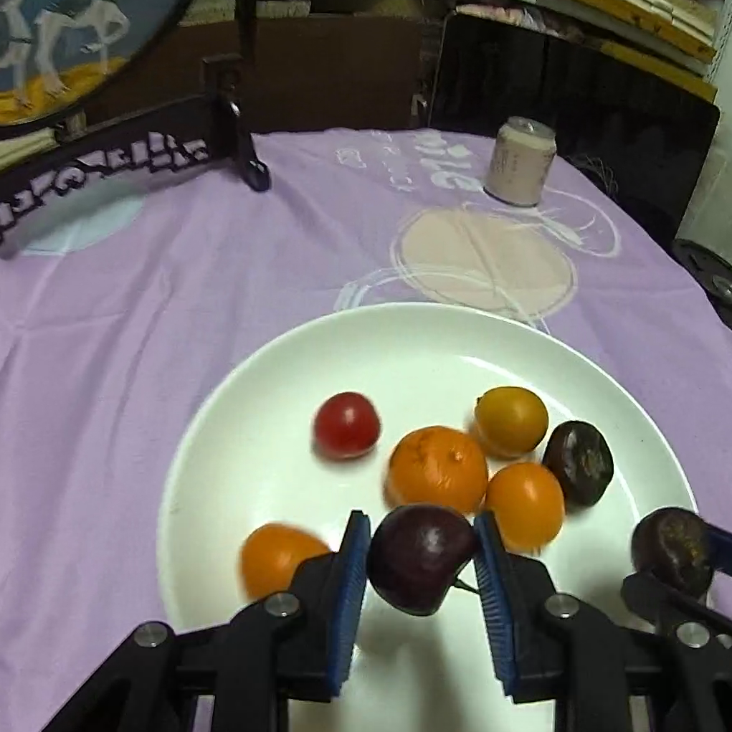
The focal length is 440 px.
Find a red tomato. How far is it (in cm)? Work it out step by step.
Pixel: (347, 425)
Edge pixels: (346, 391), (346, 462)
Size in the image = 462 - 391 = 71 px
True size ≈ 3.3 cm
Distance from the camera = focal length * true size / size in the image = 440 * 3.3 / 71 = 20.5 cm
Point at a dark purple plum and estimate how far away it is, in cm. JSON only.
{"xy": [423, 565], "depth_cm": 10.4}
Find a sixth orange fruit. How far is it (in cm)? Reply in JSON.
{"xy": [275, 559], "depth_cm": 14.4}
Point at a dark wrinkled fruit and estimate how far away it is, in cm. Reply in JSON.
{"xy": [578, 462], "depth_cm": 20.6}
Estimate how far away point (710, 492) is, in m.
0.248
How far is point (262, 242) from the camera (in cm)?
32.9
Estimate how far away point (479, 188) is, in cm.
45.6
